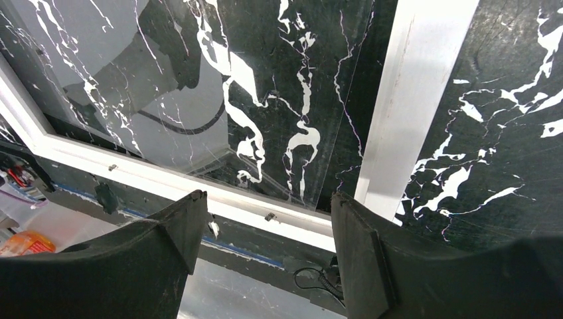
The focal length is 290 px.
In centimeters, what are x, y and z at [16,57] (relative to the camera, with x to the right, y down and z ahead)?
(-22.2, -8.8, 23.9)

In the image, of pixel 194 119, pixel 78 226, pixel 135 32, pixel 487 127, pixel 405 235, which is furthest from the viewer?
pixel 78 226

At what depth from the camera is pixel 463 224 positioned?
0.582 feet

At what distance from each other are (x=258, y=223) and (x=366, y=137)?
0.103 m

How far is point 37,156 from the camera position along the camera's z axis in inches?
14.90

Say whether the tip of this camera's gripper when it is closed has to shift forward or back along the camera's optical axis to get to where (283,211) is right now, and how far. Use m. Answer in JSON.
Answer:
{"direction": "forward", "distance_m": 0.060}

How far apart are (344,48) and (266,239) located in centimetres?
20.4

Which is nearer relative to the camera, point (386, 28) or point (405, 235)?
point (405, 235)

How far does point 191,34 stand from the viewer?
0.162m

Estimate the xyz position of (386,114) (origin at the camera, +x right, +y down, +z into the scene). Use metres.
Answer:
(0.044, -0.020, 0.122)

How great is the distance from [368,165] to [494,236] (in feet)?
0.330

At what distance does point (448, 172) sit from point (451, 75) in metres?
0.057

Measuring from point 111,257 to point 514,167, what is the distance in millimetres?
174

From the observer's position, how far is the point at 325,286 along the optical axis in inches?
11.60

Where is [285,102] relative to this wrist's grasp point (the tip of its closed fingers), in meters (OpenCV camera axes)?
(0.010, -0.052, 0.019)

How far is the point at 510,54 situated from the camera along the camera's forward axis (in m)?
0.113

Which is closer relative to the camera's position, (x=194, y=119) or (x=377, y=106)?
(x=377, y=106)

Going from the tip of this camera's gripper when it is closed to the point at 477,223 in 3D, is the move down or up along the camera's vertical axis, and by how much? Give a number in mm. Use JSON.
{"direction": "down", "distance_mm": 19}

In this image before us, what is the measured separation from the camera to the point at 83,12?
7.12 inches

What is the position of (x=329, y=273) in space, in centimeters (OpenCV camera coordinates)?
(4.6, 10.6, 27.5)

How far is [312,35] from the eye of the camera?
0.137 metres

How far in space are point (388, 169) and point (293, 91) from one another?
0.218 feet

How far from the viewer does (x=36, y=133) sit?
273 mm

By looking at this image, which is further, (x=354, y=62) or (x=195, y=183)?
(x=195, y=183)

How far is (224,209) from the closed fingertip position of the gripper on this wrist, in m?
0.083

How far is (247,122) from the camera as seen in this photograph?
18.9 centimetres

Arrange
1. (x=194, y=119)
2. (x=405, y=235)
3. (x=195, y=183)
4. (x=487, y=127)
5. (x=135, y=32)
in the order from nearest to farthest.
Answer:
(x=405, y=235)
(x=487, y=127)
(x=135, y=32)
(x=194, y=119)
(x=195, y=183)
